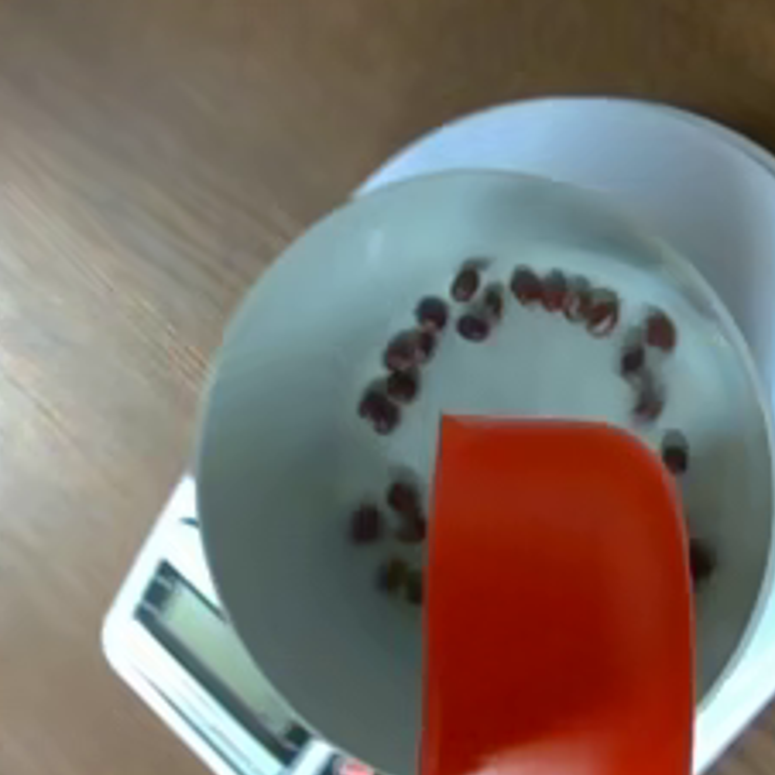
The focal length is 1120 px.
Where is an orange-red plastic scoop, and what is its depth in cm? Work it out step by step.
Pixel: (560, 591)
Endpoints: (426, 651), (690, 663)
Size in pixels = sqrt((690 - 426)**2 + (663 - 651)**2) = 264 px
True size ~ 2.8 cm
Depth = focal length * true size / size in pixels = 1120 * 2.8 / 264 = 11.9 cm
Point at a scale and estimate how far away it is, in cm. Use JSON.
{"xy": [711, 193], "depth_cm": 23.4}
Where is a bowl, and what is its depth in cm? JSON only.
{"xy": [300, 464], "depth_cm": 25.8}
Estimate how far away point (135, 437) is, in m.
0.347
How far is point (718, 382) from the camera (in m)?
0.223
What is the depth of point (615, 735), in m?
0.114
